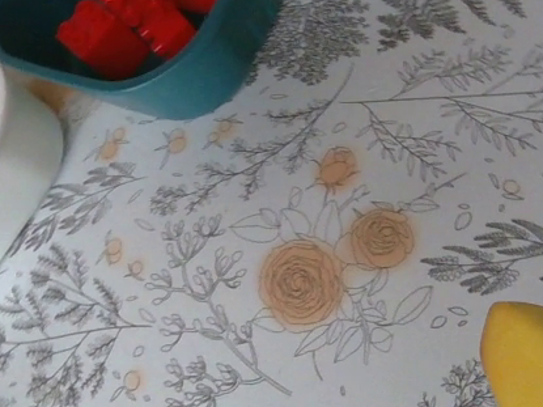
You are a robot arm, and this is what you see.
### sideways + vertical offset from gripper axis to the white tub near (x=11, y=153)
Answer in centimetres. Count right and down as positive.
-11.3, 5.0

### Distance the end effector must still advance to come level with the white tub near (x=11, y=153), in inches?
6.9

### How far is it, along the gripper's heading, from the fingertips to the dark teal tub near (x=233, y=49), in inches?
6.9

